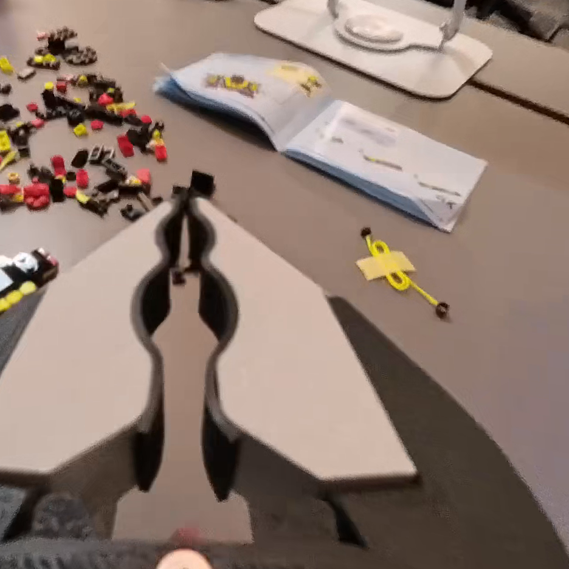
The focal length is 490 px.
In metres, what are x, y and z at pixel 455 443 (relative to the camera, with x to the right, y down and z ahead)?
(0.022, 0.021, 0.076)

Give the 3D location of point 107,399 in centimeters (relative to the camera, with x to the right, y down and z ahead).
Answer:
(-2.7, 1.7, 7.1)

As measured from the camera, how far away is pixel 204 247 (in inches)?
4.45

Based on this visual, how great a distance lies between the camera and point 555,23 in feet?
9.02

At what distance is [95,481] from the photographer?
0.216 feet

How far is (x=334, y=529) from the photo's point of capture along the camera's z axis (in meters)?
0.06

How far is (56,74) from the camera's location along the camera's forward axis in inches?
15.34

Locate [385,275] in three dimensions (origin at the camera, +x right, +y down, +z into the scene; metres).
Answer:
(0.057, -0.008, 0.320)

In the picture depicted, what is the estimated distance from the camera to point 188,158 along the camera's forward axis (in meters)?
0.35

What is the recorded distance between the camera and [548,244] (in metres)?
0.38

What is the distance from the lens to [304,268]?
1.016 feet

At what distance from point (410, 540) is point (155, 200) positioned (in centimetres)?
28.5

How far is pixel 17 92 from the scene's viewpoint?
362mm
